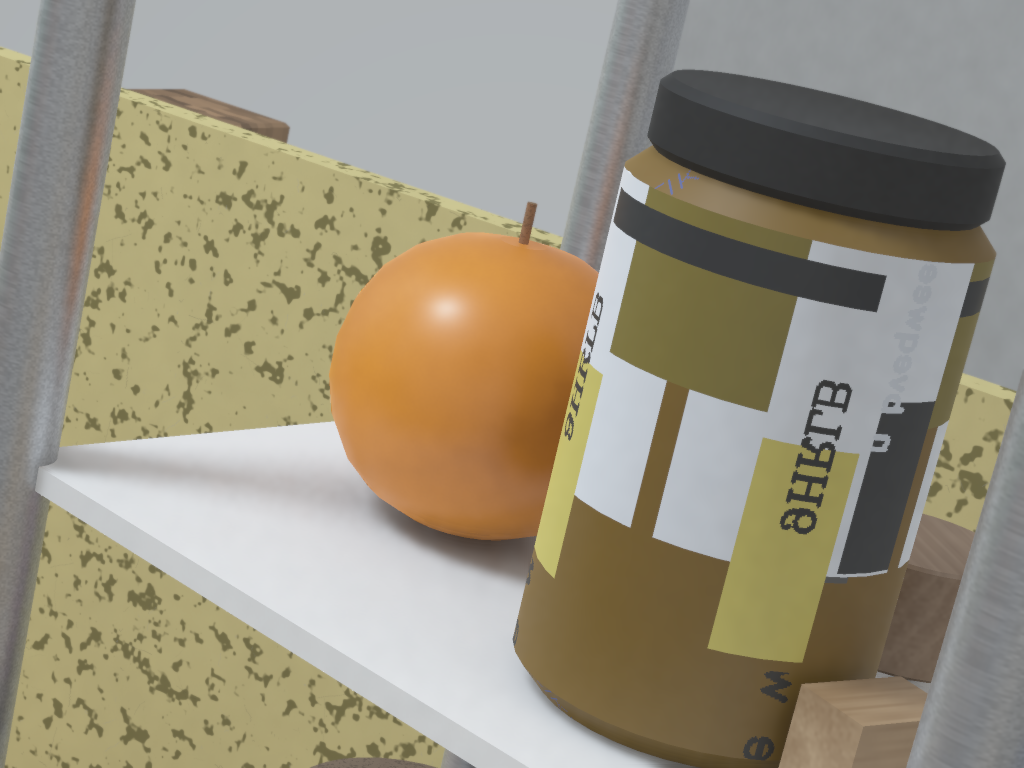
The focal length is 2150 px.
1. is pixel (793, 58) behind the jar at (754, 412) depth-wise
Yep
2. I need to know: is pixel (51, 506) over 22 inches from the camera?
Yep
3. distance from camera to pixel (472, 635)? Answer in inches.
18.7 inches
4. the depth at pixel (129, 133)? Answer in inches.
39.9 inches
5. please estimate depth for pixel (646, 29)
Answer in inches.
25.0 inches
6. In terms of distance from the camera, does pixel (107, 207) exceed pixel (68, 287)?
Yep
7. How distant is the jar at (754, 412) from pixel (646, 29)? Answer in inches.
9.9 inches
8. How far apart, point to point, are pixel (129, 133) and pixel (472, 635)? Answer in inches.
23.3 inches
